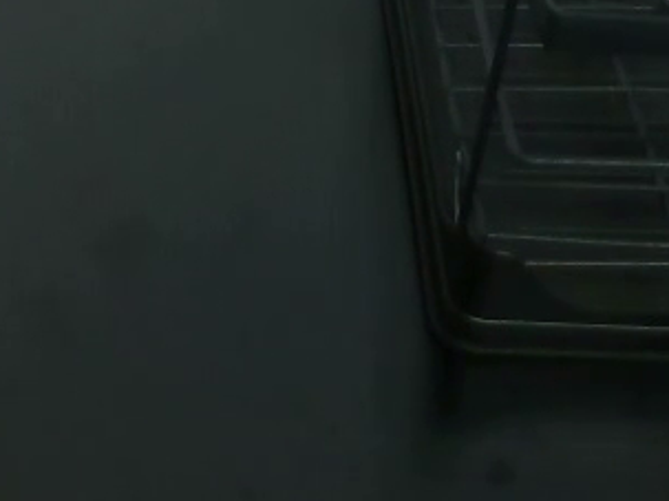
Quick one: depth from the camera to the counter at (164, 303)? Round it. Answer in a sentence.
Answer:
From the lens, the counter at (164, 303) is about 47 centimetres away.
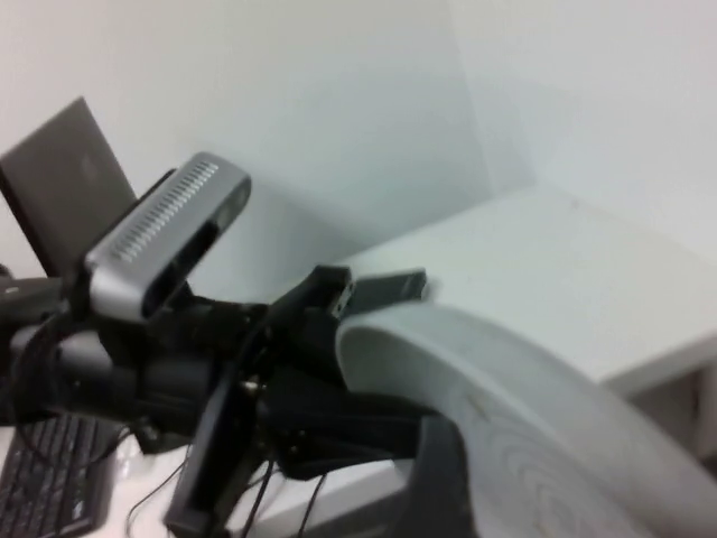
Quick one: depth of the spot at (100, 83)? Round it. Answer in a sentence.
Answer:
From the lens, the spot at (100, 83) is about 104 centimetres away.
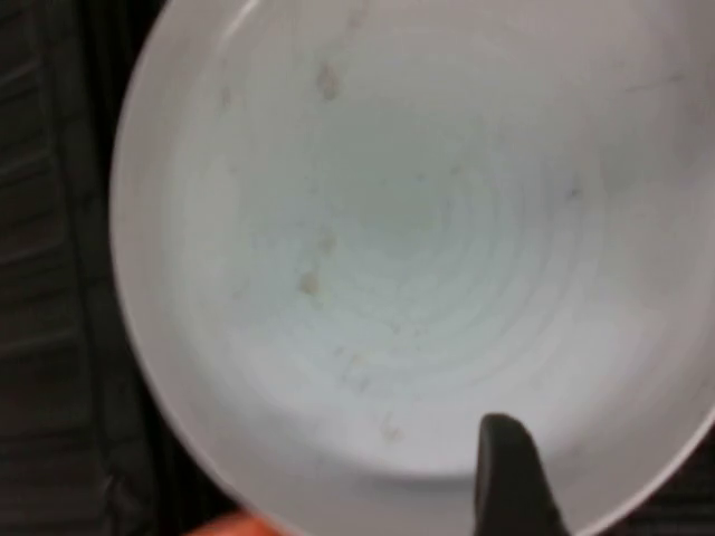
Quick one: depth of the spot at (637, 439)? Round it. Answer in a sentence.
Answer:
From the lens, the spot at (637, 439) is about 19 centimetres away.
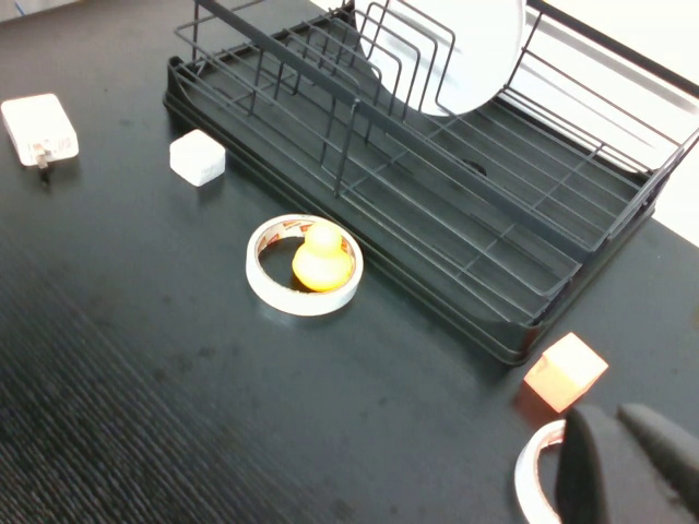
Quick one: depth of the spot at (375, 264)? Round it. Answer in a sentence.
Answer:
From the lens, the spot at (375, 264) is about 57 centimetres away.
